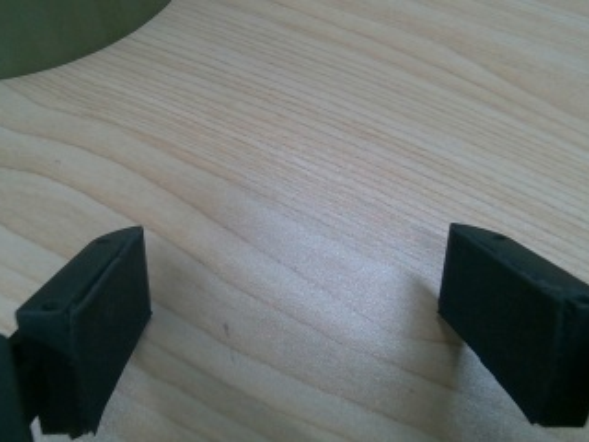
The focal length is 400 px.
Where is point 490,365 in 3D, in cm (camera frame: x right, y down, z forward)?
(3.6, 2.7, 7.7)

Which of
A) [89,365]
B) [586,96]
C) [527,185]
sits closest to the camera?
[89,365]

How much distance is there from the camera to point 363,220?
0.118 meters

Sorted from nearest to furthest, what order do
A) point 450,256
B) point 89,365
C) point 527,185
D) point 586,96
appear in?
point 89,365 < point 450,256 < point 527,185 < point 586,96

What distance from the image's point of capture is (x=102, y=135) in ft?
0.414

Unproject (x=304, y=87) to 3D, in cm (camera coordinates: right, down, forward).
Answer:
(0.3, -4.7, 14.2)

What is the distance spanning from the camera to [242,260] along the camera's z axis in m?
0.109

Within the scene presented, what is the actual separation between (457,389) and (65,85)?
6.04 inches

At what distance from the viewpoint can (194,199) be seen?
0.117 meters

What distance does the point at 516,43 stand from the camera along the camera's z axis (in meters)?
0.161

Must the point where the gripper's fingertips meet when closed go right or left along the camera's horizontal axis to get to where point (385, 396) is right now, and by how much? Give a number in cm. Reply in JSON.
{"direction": "right", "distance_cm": 2.1}

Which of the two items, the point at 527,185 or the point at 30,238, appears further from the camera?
the point at 527,185

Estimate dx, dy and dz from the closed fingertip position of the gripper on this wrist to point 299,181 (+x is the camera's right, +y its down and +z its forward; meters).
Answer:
(0.002, -0.019, 0.010)

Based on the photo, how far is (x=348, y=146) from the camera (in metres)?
0.131

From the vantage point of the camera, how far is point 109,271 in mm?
68

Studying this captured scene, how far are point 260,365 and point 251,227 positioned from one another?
0.038m

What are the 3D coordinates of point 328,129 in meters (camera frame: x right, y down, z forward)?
(0.011, -0.030, 0.133)

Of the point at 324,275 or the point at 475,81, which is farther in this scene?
the point at 475,81

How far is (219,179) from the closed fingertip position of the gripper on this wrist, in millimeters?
31

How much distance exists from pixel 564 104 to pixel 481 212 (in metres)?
0.060

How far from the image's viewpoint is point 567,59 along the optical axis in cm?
15.8

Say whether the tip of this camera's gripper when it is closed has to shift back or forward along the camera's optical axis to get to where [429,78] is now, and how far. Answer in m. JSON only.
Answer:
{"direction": "forward", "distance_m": 0.036}

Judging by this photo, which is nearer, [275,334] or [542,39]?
[275,334]

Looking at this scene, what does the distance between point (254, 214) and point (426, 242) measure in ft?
0.160

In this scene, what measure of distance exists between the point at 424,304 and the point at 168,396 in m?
0.067

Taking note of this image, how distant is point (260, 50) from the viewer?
0.150m

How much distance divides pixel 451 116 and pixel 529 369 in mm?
94
